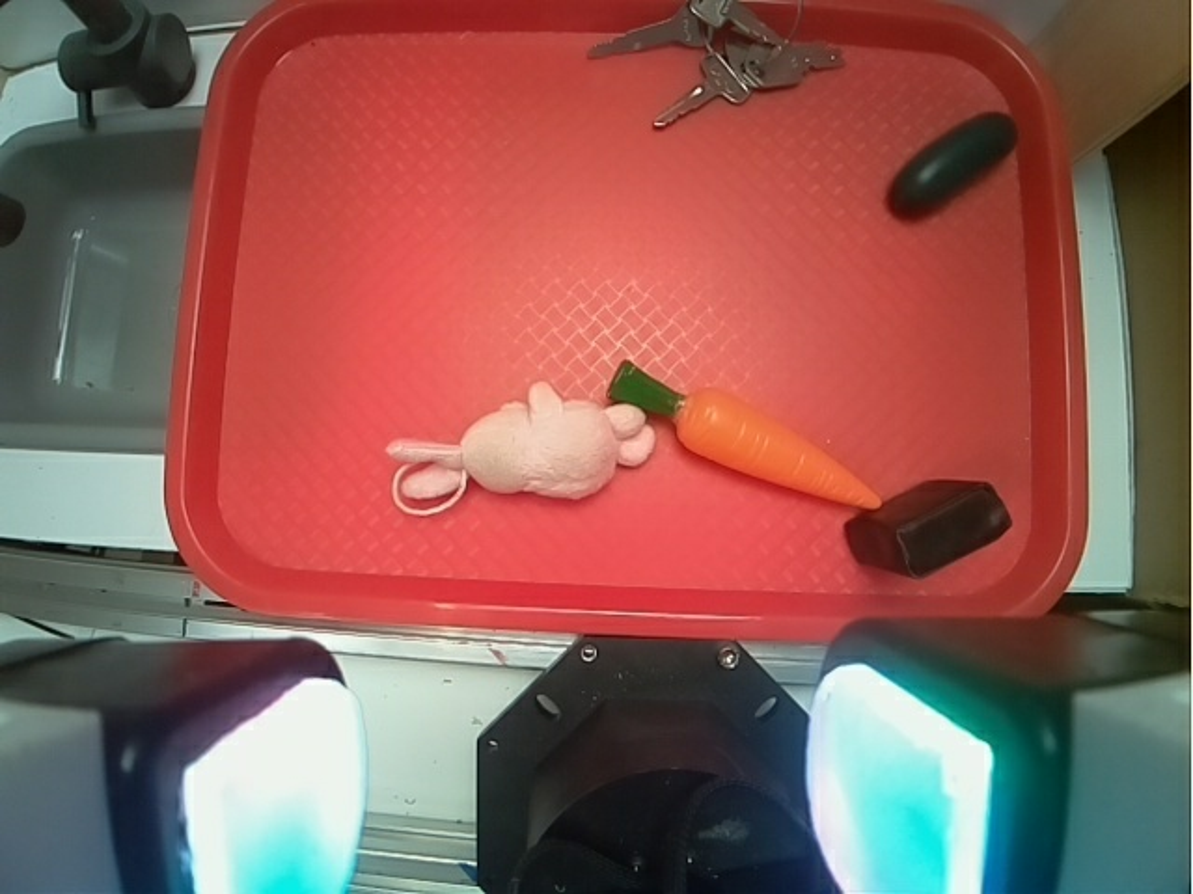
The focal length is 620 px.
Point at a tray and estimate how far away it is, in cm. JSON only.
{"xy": [198, 505], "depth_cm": 29.9}
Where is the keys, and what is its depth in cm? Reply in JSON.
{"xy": [718, 53], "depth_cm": 31.9}
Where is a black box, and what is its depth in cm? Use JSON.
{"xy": [931, 529], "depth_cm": 24.8}
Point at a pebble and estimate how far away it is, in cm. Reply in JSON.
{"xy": [955, 164], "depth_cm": 29.4}
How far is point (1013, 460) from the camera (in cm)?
30.2
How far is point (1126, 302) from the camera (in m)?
0.31
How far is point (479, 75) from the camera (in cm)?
32.5
